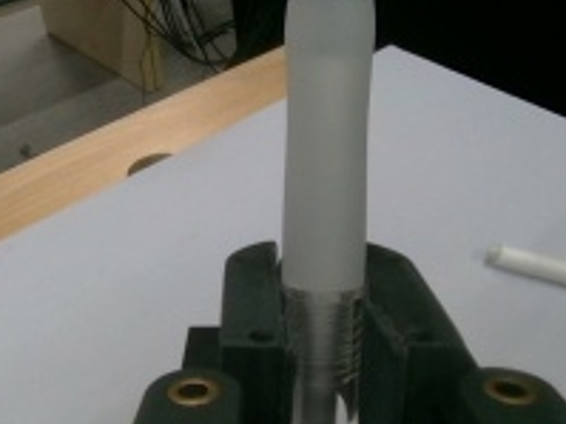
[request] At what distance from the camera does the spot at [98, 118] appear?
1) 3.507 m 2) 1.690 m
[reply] 2
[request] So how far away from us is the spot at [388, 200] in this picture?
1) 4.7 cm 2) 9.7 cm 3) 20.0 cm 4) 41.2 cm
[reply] 4
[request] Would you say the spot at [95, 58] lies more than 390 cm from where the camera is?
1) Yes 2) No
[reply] 2
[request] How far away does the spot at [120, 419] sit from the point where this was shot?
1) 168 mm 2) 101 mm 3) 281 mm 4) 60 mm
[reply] 3
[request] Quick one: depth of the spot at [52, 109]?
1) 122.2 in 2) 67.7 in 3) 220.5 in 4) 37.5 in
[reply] 2
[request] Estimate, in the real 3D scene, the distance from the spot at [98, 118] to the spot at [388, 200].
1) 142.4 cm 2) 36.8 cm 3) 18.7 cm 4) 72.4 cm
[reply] 1
